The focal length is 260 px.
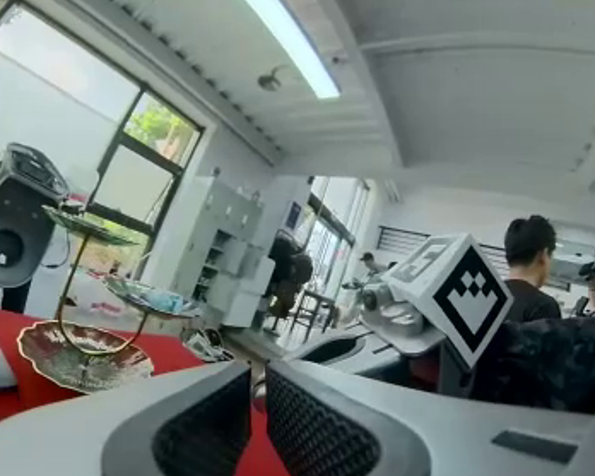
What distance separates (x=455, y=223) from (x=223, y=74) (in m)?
4.642

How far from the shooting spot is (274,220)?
4.043 meters

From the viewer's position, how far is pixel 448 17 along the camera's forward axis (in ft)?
4.195

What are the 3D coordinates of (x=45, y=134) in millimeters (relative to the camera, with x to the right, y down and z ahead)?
(-2402, -1011, 1703)

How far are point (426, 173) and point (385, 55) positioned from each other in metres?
1.407

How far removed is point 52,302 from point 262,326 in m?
2.990

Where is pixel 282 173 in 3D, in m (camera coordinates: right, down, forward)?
(-0.207, -0.964, 3.813)

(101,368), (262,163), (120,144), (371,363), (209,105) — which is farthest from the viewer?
(262,163)

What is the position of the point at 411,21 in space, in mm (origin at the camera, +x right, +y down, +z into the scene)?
(819, -1450, 1407)

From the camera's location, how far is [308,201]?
467.7 centimetres

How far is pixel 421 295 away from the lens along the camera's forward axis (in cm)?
15.5

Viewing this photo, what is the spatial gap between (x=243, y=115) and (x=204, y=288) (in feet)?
7.512

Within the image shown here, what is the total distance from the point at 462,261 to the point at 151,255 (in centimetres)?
325.6

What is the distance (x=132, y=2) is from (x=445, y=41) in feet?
8.783

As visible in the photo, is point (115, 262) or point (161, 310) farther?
point (115, 262)

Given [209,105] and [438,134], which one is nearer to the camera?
[438,134]

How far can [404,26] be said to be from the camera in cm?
146.2

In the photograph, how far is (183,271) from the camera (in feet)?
8.398

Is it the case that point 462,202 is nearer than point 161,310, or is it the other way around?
point 161,310

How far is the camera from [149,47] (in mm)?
1990

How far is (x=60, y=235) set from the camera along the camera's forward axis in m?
1.551

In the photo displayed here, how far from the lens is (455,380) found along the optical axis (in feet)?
0.495

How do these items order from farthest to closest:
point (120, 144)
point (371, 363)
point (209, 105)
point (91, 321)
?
point (209, 105) → point (120, 144) → point (91, 321) → point (371, 363)
